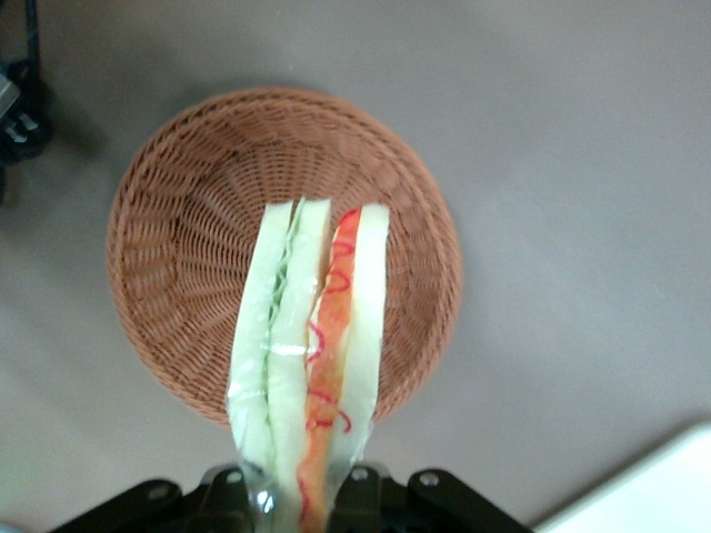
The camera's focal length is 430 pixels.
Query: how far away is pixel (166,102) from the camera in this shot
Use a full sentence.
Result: The distance from the camera to pixel (166,102) is 0.373 m.
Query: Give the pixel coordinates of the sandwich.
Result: (311,344)
